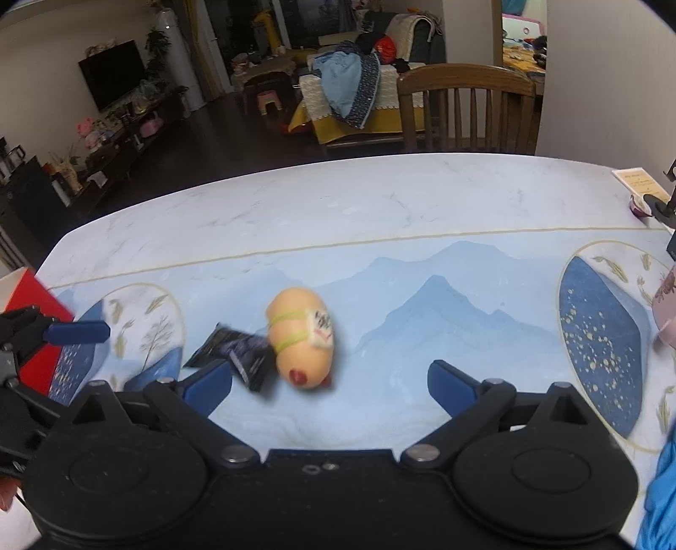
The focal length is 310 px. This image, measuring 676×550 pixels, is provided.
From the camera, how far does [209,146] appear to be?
97.35 inches

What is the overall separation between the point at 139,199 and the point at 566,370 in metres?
2.718

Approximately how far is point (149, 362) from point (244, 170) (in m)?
1.963

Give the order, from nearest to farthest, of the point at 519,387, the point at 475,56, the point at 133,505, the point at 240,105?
1. the point at 133,505
2. the point at 519,387
3. the point at 475,56
4. the point at 240,105

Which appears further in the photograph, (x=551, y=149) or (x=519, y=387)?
(x=551, y=149)

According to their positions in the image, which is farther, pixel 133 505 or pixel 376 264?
pixel 376 264

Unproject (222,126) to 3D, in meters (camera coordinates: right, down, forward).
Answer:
(-1.117, -1.665, 2.760)

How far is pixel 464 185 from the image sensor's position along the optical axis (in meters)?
0.350

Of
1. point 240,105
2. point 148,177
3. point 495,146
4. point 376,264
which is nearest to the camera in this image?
point 376,264

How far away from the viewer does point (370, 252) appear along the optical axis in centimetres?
30.5

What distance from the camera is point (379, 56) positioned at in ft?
4.440

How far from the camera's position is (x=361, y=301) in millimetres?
271

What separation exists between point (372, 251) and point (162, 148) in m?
3.492

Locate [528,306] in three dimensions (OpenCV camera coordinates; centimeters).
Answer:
(17.0, 1.4, 23.5)

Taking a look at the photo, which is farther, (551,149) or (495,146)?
(495,146)

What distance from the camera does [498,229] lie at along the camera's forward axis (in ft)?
0.970

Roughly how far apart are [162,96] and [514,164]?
13.597 feet

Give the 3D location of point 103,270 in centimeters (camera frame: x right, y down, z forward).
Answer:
(-34.7, -3.1, 38.8)

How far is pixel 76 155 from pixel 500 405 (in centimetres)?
326.5

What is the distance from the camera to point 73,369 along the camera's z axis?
27.9 centimetres

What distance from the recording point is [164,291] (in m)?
0.327

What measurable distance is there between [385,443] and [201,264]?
0.273m

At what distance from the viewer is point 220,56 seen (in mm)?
3374
